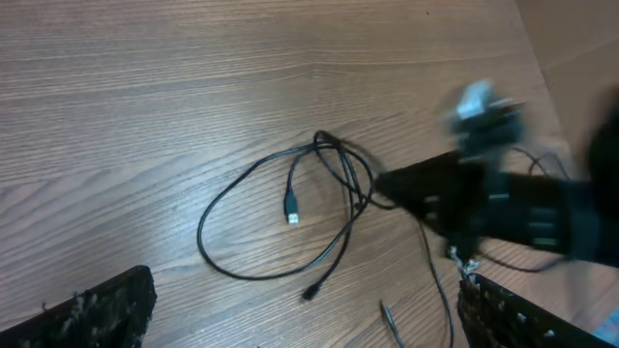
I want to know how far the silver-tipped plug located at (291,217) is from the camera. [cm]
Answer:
about 42.5 cm
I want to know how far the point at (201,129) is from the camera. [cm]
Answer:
about 39.9 cm
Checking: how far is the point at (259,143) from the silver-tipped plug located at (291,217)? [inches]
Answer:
about 4.3 in
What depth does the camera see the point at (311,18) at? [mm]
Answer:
about 508 mm
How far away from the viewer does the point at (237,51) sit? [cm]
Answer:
about 44.1 cm
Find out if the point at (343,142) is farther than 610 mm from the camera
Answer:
no
